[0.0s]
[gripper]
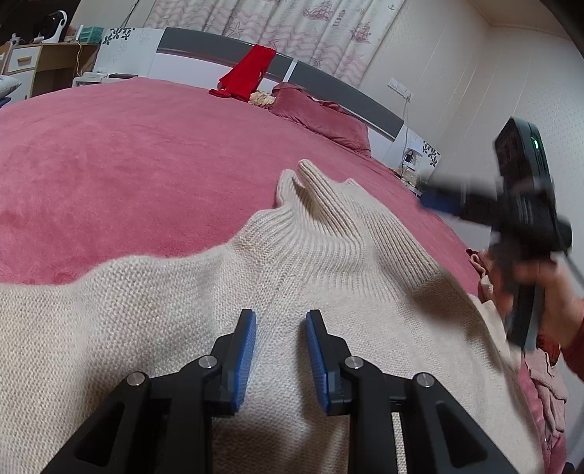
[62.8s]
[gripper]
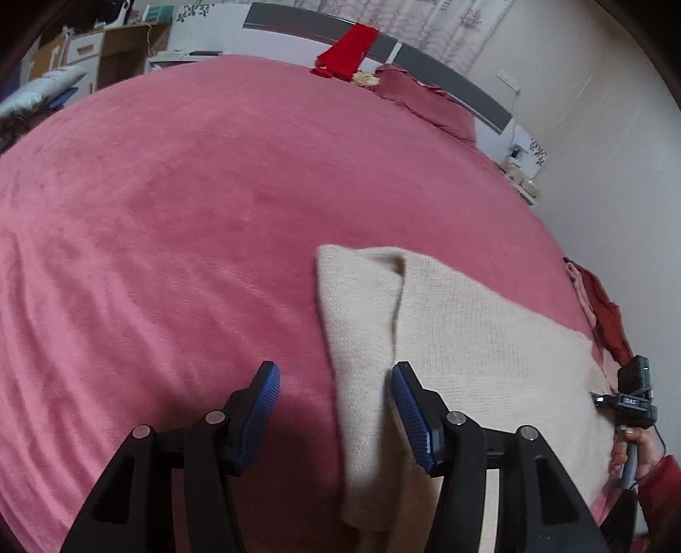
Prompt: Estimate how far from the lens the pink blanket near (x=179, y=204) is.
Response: 181mm

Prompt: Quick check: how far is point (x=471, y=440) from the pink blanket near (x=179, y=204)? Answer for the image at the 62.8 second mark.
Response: 239mm

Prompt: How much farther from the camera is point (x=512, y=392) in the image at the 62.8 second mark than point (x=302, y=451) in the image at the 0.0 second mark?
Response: 100mm

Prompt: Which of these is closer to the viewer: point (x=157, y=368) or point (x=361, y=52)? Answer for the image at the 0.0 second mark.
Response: Point (x=157, y=368)

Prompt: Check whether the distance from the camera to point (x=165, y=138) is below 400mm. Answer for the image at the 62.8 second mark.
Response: Yes

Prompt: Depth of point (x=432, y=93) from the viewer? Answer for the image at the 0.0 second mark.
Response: 1583mm

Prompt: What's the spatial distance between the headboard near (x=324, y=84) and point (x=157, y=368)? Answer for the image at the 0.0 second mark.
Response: 1834mm

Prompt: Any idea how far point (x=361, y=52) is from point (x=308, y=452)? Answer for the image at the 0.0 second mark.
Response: 2037mm

